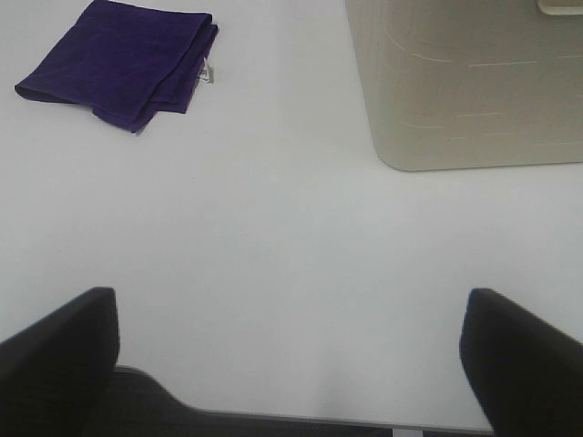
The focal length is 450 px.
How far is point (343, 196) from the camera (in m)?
0.40
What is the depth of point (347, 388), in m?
0.31
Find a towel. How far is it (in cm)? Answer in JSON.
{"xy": [128, 61], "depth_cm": 47.7}
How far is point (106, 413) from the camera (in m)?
0.30
